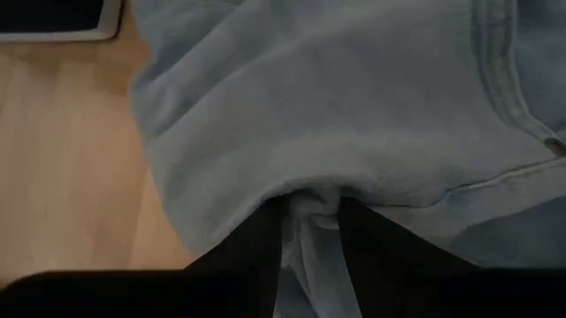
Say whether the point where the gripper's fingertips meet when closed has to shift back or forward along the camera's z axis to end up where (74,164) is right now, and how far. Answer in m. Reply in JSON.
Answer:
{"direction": "forward", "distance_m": 0.173}

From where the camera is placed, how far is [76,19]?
253 millimetres

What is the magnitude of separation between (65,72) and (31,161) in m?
0.099

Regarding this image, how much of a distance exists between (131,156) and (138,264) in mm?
100

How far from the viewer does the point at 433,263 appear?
6.0cm

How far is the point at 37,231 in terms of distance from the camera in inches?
11.28

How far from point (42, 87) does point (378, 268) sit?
1.238 feet

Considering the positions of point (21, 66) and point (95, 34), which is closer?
point (95, 34)

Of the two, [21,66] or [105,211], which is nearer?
[105,211]

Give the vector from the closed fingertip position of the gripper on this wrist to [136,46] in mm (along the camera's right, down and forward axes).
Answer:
(-155, -132, 168)

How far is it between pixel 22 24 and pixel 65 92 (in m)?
0.065

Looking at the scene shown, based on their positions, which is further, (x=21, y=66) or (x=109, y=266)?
(x=21, y=66)

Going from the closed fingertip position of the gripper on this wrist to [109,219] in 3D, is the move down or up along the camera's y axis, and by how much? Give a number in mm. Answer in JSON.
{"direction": "down", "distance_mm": 36}

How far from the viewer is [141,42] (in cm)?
27.7

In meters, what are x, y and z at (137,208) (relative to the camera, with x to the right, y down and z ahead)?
(-0.136, 0.043, 0.263)

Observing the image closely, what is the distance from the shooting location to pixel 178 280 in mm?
35

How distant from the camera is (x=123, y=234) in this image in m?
0.264

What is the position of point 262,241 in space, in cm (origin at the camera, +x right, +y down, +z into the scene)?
(-0.6, 2.0, 7.0)

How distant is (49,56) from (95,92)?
0.076 m

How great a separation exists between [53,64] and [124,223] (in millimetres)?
190

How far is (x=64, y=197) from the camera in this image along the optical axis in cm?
28.3

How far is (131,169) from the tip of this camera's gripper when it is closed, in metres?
0.222

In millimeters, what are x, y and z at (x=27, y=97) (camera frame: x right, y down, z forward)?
(-276, -69, 304)

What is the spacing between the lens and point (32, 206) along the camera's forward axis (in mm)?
291

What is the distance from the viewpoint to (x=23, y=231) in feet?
0.956
